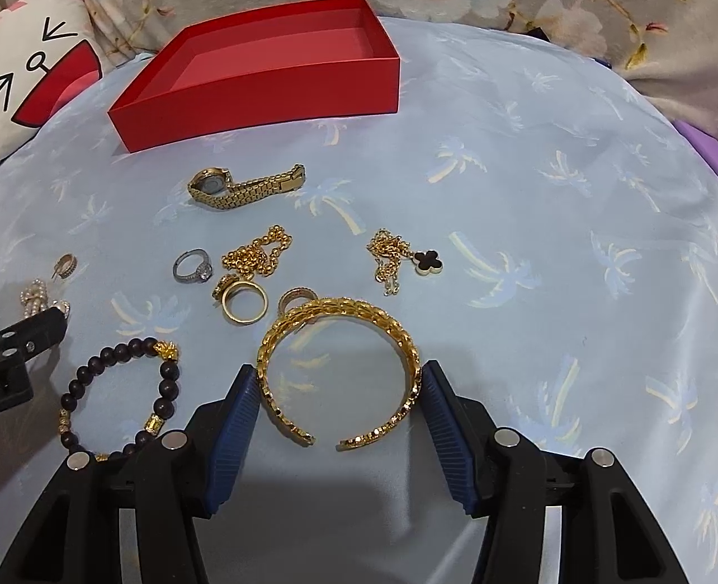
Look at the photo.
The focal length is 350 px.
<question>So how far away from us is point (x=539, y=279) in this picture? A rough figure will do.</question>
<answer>About 0.15 m.</answer>
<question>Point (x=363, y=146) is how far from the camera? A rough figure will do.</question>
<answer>About 0.22 m.</answer>
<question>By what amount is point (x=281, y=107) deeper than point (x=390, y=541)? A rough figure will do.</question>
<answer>About 0.14 m.</answer>
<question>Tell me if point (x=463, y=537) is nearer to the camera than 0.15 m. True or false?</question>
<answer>True.</answer>
